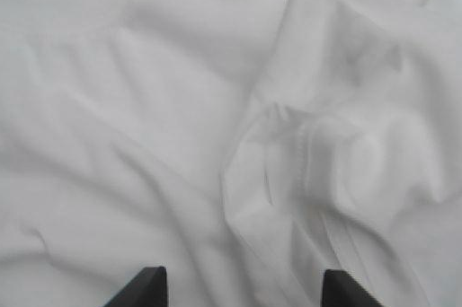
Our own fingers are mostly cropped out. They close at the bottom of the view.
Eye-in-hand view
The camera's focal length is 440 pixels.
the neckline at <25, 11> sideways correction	left by 10.7 cm
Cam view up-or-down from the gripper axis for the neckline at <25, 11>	up
